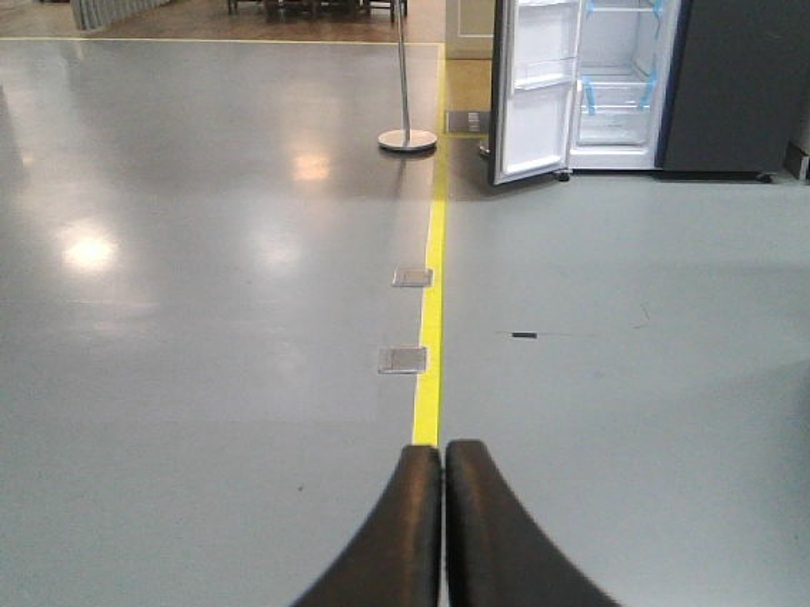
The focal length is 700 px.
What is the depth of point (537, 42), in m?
2.451
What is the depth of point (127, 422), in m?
1.526
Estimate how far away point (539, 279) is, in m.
2.093
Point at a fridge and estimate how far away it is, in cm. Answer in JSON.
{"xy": [607, 84], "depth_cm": 275.3}
